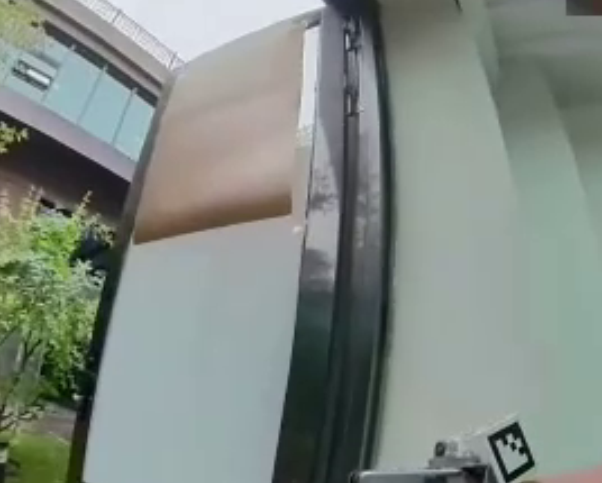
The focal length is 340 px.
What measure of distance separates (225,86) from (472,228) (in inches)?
37.09

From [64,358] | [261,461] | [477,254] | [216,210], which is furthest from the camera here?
[64,358]

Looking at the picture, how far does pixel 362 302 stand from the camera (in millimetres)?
702

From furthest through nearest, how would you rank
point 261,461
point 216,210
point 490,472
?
point 216,210, point 261,461, point 490,472

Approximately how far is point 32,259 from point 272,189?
105.94 inches

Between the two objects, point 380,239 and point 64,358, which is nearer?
point 380,239

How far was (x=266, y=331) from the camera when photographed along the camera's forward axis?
28.86 inches

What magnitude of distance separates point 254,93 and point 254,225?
0.525 metres

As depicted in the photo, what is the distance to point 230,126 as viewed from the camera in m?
1.123

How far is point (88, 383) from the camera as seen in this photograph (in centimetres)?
85.4

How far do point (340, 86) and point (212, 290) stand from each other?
68.6cm

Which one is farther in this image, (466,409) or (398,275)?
(398,275)

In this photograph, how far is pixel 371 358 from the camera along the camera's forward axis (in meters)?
0.638

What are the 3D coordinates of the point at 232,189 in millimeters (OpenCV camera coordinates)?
(-187, -149, 981)

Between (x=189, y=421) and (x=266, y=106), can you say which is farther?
(x=266, y=106)

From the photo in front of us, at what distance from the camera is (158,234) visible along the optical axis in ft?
3.353

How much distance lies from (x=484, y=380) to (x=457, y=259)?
0.265 metres

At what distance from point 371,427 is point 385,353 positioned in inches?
6.33

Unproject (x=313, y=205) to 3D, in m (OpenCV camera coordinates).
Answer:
(0.029, -0.084, 0.838)

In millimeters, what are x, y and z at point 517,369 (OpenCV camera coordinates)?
(442, 218, 613)

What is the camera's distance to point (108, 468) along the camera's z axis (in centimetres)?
69.0

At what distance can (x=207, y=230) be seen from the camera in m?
0.946

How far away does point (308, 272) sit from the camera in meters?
0.750
